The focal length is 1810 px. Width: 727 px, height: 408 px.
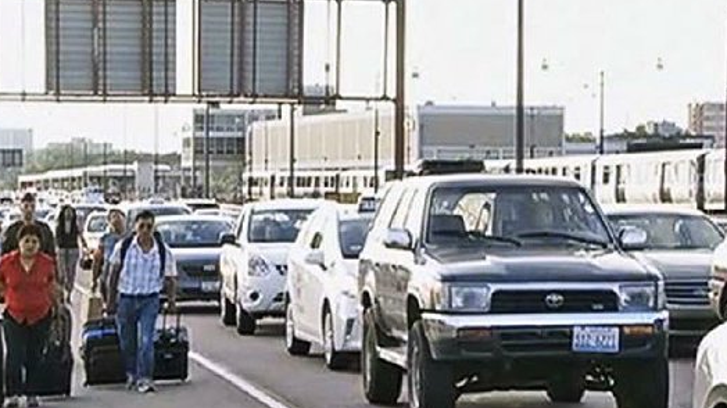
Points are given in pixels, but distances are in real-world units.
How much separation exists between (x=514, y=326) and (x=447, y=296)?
1.76 feet

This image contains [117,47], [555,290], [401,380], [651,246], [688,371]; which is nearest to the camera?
[555,290]

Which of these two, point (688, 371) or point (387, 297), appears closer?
point (387, 297)

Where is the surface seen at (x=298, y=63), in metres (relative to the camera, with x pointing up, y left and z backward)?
(3.86, 1.77, -49.63)

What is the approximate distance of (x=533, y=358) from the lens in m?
13.2

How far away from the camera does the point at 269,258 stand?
954 inches

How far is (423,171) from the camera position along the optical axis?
78.8 ft

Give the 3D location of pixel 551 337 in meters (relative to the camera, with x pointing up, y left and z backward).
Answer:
(-0.97, -1.37, -13.21)

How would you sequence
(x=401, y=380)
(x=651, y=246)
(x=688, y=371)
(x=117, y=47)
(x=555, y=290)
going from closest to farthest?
(x=555, y=290) < (x=401, y=380) < (x=688, y=371) < (x=651, y=246) < (x=117, y=47)

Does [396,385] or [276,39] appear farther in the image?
[276,39]

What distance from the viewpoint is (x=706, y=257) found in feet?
70.8

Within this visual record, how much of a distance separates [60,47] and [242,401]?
33.6 metres

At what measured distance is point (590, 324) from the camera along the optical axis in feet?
43.4

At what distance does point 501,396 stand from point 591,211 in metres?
2.43

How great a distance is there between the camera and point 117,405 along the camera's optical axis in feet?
52.4

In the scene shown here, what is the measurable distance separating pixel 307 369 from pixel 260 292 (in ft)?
16.7

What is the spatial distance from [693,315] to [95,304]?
6.93 m

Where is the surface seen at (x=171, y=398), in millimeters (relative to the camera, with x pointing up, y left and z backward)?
(-1771, 1746, -16425)

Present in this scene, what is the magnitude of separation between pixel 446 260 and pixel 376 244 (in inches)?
79.9

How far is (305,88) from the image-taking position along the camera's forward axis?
175 feet

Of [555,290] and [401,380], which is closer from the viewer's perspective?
[555,290]

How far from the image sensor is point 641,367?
1351 cm

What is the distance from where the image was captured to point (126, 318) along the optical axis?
1710 cm
